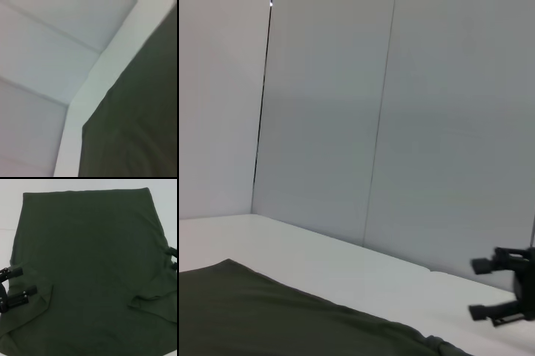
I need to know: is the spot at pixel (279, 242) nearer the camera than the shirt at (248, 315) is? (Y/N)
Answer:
N
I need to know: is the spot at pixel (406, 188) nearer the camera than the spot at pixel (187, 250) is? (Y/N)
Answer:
N
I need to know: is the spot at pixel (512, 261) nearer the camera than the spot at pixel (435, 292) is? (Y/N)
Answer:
Y
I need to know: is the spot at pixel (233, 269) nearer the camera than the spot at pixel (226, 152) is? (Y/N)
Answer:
Y
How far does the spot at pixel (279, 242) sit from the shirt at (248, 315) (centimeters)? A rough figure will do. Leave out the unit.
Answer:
41
